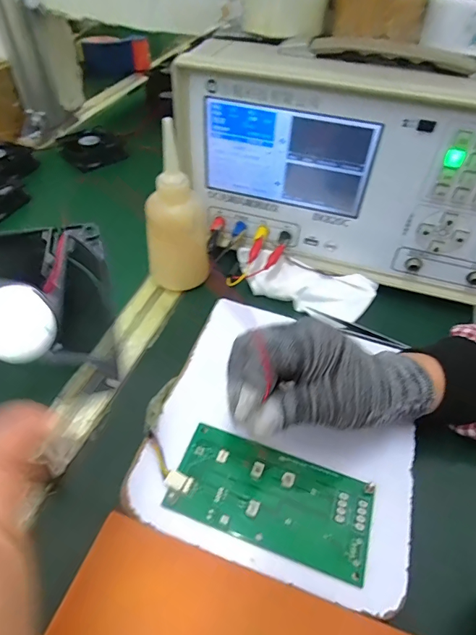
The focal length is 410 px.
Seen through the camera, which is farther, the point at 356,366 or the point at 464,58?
the point at 464,58

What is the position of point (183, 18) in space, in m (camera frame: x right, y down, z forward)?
(-0.068, -0.375, 0.510)

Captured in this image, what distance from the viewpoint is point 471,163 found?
0.328m

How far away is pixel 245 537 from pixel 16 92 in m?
0.698

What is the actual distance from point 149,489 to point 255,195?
0.951 feet

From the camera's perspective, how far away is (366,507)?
10.98 inches

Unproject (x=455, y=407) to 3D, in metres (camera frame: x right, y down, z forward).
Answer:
(0.174, 0.072, 0.326)

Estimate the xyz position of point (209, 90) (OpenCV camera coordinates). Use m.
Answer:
(-0.025, -0.200, 0.359)

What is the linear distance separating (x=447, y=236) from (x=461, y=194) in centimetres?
4.3

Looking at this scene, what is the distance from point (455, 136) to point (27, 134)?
0.629m

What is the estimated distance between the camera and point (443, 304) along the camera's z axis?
419 millimetres

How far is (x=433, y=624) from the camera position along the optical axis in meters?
0.274

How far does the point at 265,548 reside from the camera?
0.854ft

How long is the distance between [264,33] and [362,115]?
14.3 centimetres

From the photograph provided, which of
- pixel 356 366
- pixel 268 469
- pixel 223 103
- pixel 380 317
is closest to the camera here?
pixel 356 366

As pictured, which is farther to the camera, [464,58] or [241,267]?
[241,267]

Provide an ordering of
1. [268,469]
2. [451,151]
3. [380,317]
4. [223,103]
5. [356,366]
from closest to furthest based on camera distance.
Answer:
[356,366]
[268,469]
[451,151]
[223,103]
[380,317]

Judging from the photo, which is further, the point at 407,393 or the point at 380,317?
the point at 380,317

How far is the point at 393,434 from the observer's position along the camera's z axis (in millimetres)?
319

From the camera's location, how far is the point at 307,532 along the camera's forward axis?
26.7cm

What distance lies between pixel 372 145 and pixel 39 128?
54.5cm

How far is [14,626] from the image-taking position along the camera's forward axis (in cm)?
13.0

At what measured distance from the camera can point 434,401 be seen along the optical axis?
0.282m
